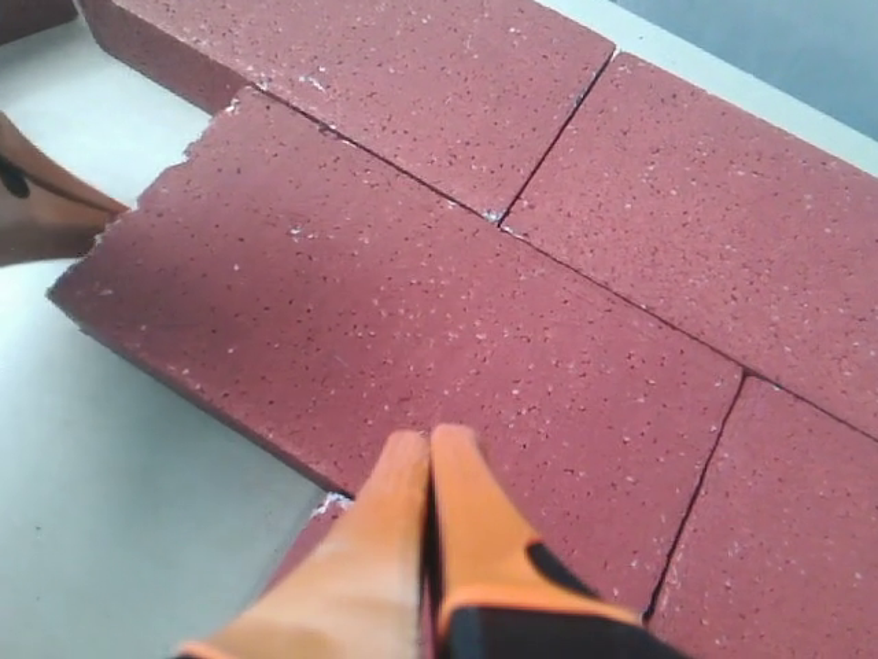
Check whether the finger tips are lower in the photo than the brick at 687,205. yes
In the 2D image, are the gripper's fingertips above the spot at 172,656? yes
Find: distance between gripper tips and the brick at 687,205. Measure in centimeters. 21.1
